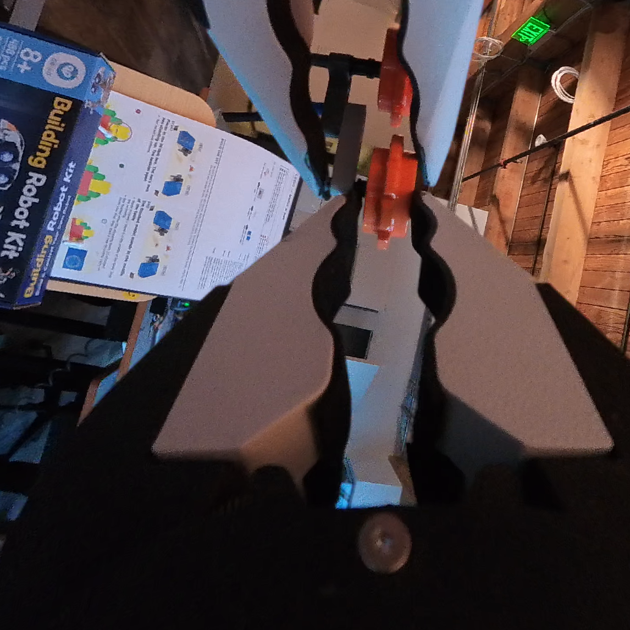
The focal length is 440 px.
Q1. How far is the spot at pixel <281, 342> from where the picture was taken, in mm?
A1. 85 mm, roughly.

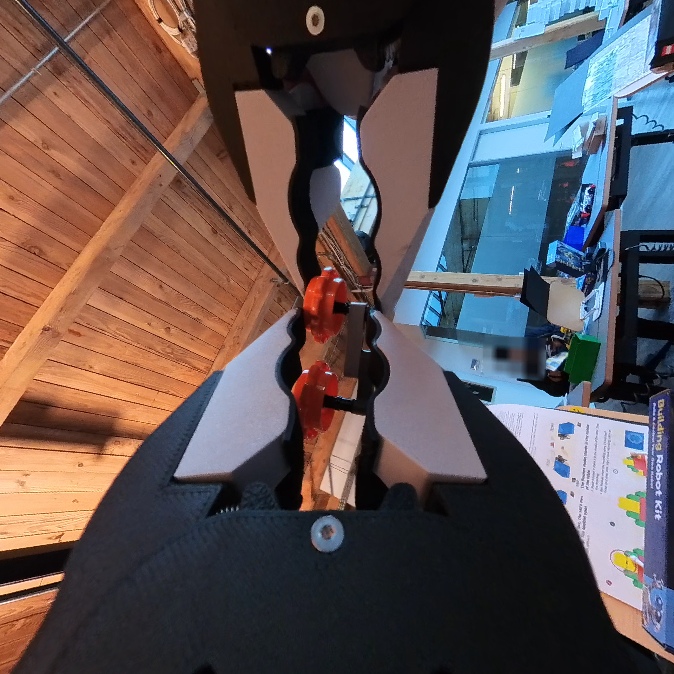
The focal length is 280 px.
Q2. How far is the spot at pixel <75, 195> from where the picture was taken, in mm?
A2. 1686 mm, roughly.

